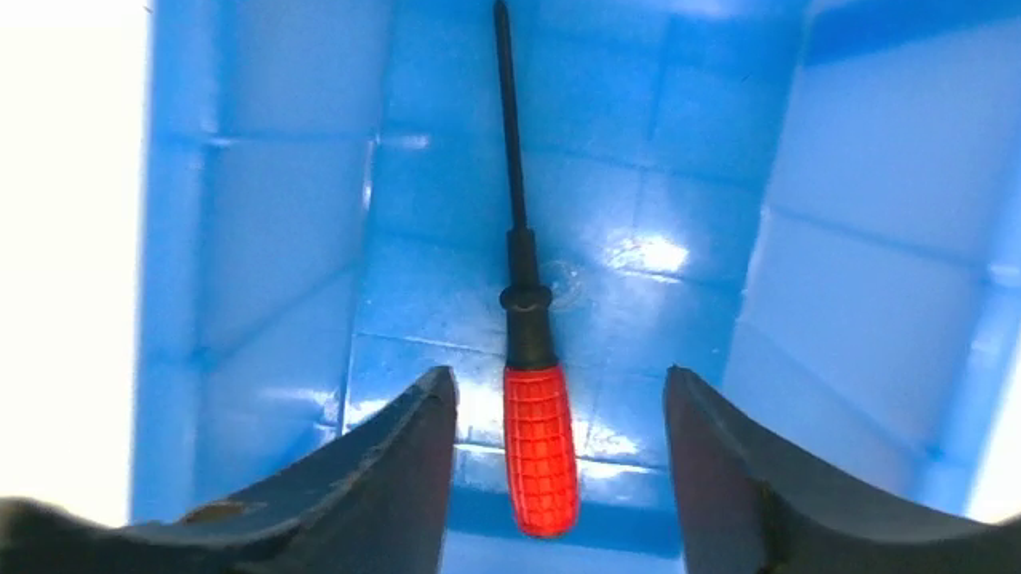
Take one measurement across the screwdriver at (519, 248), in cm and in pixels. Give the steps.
True size ≈ 16.6 cm
Edges: (495, 4), (548, 535)
Apparent size = sqrt((548 - 495)^2 + (535 - 4)^2) = 534 px
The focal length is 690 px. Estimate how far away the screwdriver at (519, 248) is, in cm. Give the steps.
Depth = focal length * true size / apparent size = 690 * 16.6 / 534 = 21.4 cm
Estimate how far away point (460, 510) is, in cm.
23.8
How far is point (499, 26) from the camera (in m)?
0.20
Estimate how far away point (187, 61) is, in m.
0.10
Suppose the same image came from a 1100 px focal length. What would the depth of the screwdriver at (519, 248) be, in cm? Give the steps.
Depth = focal length * true size / apparent size = 1100 * 16.6 / 534 = 34.2 cm
